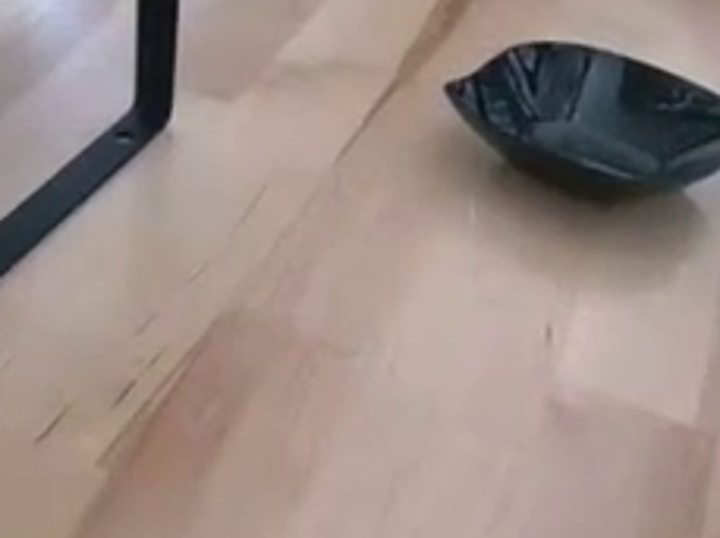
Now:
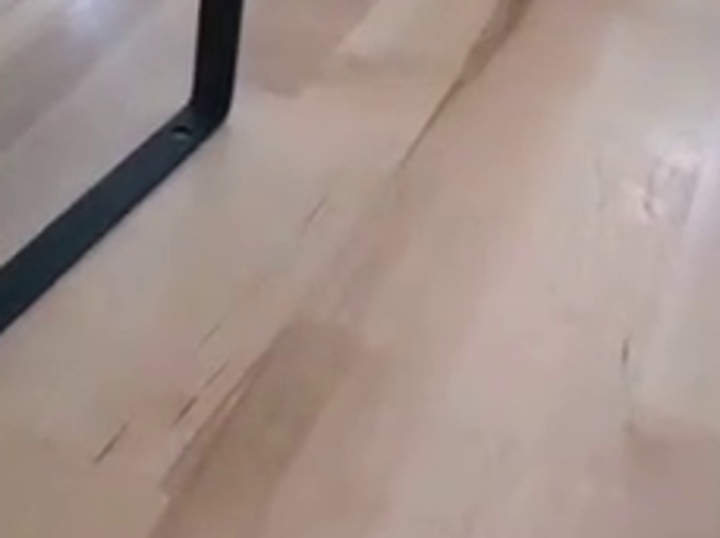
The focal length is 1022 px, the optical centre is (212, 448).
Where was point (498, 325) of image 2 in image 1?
[426, 309]
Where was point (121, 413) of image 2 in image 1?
[61, 397]
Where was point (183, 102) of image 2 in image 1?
[126, 108]
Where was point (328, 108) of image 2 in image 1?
[266, 112]
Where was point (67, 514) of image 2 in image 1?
[9, 491]
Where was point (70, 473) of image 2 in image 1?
[12, 453]
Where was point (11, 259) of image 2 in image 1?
out of view
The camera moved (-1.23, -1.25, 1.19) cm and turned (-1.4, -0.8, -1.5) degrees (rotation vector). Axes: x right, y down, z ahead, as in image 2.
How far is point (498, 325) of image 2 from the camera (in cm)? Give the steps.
Match in image 1: (426, 309)
Lens distortion: small
Corrected for the turn = (426, 309) rotated by (1.4, 0.8, 1.5) degrees = (446, 289)
Shift in x = 446 - 498 = -52 px
Pixels from centre = 446 - 212 = 234 px
Depth = (focal length * move right - pixels from centre * move ahead) / shift = (1022 * (-1.23) - 234 * 1.19) / (-52) = (-1257.06 - 278.46) / (-52) = -1535.52 / (-52) = 29.5 cm
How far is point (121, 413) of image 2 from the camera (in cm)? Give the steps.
Match in image 1: (61, 397)
Lens distortion: small
Corrected for the turn = (61, 397) rotated by (1.4, 0.8, 1.5) degrees = (77, 368)
Shift in y = 368 - 413 = -45 px
Pixels from centre = 368 - 448 = -80 px
Depth = (focal length * move down - pixels from centre * move ahead) / shift = (1022 * (-1.25) - (-80) * 1.19) / (-45) = (-1277.5 - (-95.2)) / (-45) = -1182.3 / (-45) = 26.3 cm
